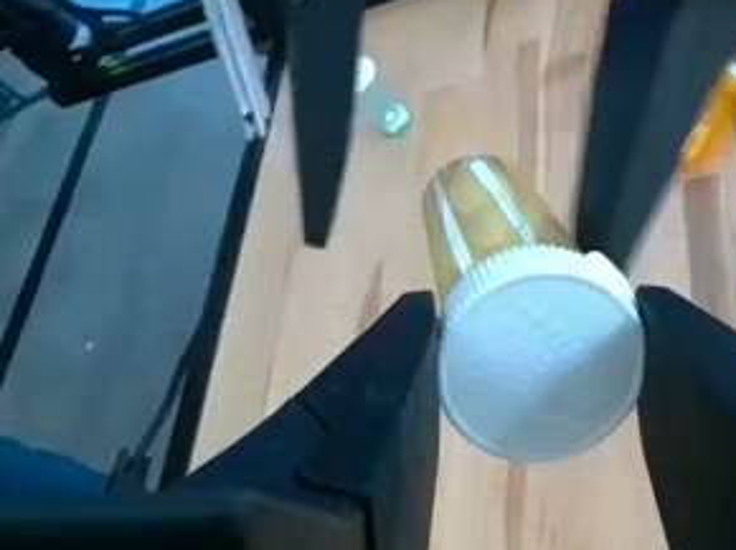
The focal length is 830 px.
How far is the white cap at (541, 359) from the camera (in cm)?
10.9
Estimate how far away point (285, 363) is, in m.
0.517
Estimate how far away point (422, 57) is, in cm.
61.1
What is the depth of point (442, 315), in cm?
10.3
